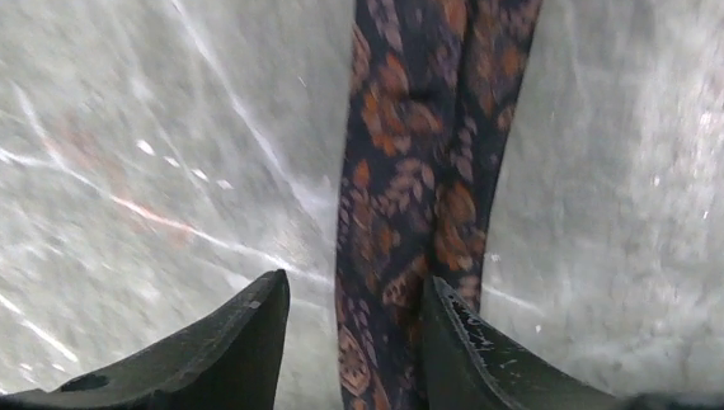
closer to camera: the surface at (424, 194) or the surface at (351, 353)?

the surface at (424, 194)

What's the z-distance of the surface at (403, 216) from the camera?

16.4 cm

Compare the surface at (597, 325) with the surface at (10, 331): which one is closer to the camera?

the surface at (597, 325)

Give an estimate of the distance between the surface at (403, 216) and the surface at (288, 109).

4.8 cm

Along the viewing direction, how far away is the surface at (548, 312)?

17.5 cm

